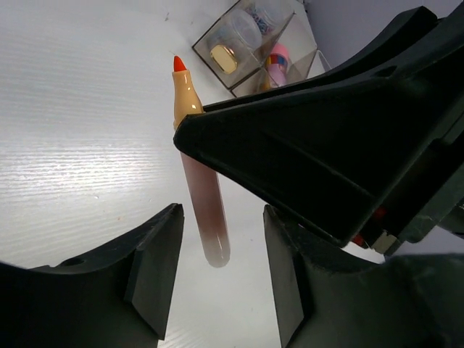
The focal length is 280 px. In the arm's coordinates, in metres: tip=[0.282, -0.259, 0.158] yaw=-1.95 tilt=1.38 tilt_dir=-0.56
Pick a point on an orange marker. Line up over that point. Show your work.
Orange marker: at (201, 177)
Spot straight below the gripper: (222, 208)
Offset right in the image ≈ -0.025 m
Offset up in the image ≈ 0.005 m
Image right, in the arm's axes = (cos(yaw), sin(yaw)) = (cos(-1.95), sin(-1.95)) = (-0.370, -0.929)
Image up, in the arm's axes = (-sin(yaw), cos(yaw)) = (0.929, -0.370)
Move = offset right · image right + offset up · image up = -0.025 · (-0.370, -0.929) + 0.005 · (0.929, -0.370) = (0.014, 0.021) m
New position = tip + move = (0.282, -0.259) + (0.014, 0.021) = (0.296, -0.238) m
Distance to move = √(0.014² + 0.021²) = 0.025 m
Lined up before the move (within 0.02 m)? 0.025 ≥ 0.02, so no
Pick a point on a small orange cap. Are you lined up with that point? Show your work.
Small orange cap: at (179, 67)
Spot straight below the gripper: (222, 208)
Offset right in the image ≈ -0.049 m
Offset up in the image ≈ 0.043 m
Image right, in the arm's axes = (cos(yaw), sin(yaw)) = (cos(-1.95), sin(-1.95)) = (-0.370, -0.929)
Image up, in the arm's axes = (-sin(yaw), cos(yaw)) = (0.929, -0.370)
Move = offset right · image right + offset up · image up = -0.049 · (-0.370, -0.929) + 0.043 · (0.929, -0.370) = (0.058, 0.030) m
New position = tip + move = (0.282, -0.259) + (0.058, 0.030) = (0.340, -0.229) m
Distance to move = √(0.058² + 0.030²) = 0.065 m
Lined up (within 0.02 m)? 0.065 ≥ 0.02, so no
